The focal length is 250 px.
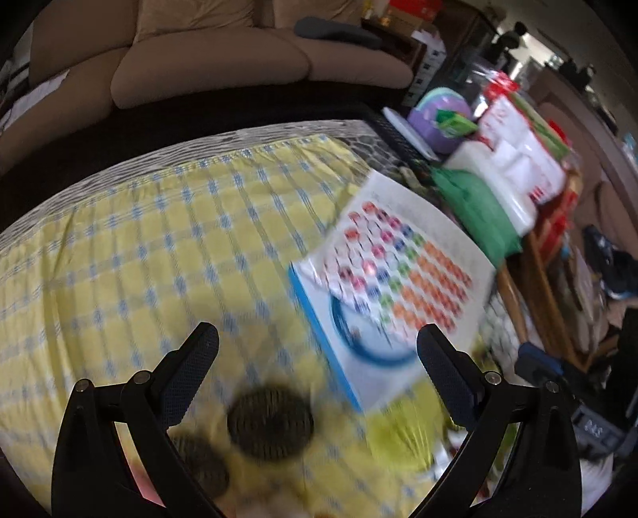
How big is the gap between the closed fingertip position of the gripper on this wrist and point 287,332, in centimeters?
7.0

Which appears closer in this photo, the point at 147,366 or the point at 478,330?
the point at 147,366

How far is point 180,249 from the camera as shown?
19.7cm

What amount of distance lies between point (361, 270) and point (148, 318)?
17.8 centimetres

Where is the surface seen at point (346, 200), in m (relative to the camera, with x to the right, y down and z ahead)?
(0.034, -0.065, 0.275)

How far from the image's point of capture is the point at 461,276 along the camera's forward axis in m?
0.20

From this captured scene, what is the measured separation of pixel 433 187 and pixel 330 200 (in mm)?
176

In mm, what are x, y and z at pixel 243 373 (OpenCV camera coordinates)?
(-56, 88, 166)

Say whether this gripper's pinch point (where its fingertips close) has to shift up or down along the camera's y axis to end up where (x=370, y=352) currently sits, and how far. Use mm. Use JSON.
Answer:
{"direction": "down", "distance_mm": 39}

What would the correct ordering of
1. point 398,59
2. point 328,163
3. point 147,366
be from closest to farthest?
point 147,366 < point 328,163 < point 398,59

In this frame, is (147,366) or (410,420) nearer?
(147,366)

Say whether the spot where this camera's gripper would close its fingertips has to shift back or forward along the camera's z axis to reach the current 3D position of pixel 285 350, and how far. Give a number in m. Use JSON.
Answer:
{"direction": "forward", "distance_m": 0.053}

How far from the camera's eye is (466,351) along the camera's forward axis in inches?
7.20

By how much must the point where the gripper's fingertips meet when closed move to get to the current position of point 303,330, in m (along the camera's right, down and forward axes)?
(-0.011, 0.025, 0.065)

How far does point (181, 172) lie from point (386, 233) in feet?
0.74

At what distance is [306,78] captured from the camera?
68.4 centimetres

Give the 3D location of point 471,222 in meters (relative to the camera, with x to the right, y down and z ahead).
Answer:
(0.175, -0.039, 0.237)

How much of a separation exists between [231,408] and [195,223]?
0.17 meters

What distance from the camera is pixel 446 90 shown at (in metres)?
0.35

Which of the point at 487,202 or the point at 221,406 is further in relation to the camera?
the point at 487,202

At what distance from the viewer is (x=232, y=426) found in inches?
5.56

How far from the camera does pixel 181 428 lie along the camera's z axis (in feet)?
0.42

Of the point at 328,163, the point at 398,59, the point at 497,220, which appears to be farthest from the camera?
the point at 398,59

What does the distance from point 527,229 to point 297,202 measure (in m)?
0.33

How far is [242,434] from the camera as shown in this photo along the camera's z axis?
0.460 ft

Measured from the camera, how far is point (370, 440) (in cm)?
16.1

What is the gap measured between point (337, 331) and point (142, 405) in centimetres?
14.6
